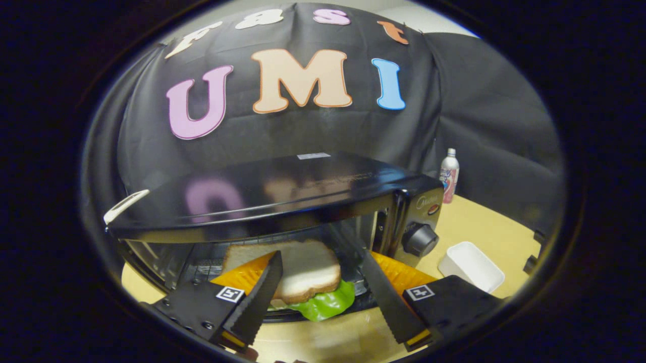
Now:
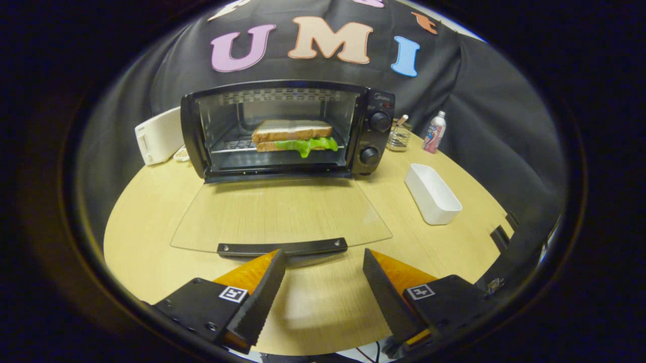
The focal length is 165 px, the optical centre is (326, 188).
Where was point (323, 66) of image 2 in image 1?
[299, 119]
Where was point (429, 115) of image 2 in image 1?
[426, 150]
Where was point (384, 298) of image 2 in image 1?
on the gripper
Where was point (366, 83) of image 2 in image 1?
[354, 132]
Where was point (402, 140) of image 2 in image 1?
hidden
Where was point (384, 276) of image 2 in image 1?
on the gripper
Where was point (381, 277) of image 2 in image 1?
on the gripper
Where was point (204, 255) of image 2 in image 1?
out of view
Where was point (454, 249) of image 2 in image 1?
out of view
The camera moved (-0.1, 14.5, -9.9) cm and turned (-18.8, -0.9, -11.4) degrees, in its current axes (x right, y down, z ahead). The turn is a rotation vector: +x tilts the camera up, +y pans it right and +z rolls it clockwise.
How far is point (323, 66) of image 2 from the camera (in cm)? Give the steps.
Match in image 1: (299, 119)
Lens distortion: too large to triangulate
Depth by eye ≈ 49.8 cm
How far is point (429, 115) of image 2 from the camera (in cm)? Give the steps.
Match in image 1: (426, 150)
Lens distortion: too large to triangulate
Depth by eye ≈ 76.5 cm
